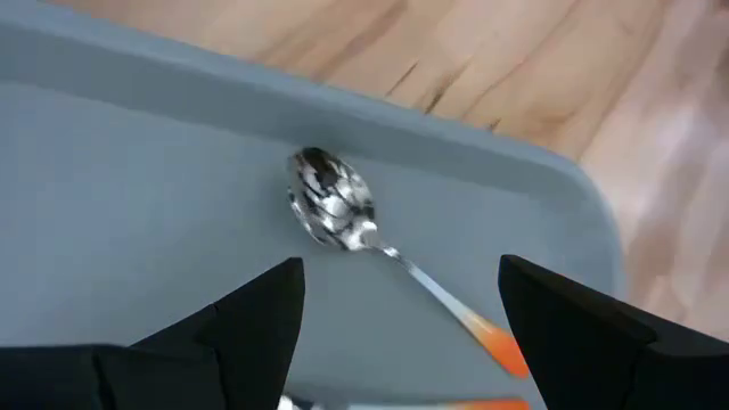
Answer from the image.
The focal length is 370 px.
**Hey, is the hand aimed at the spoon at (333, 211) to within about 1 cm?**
No.

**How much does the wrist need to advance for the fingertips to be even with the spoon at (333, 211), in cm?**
3.4

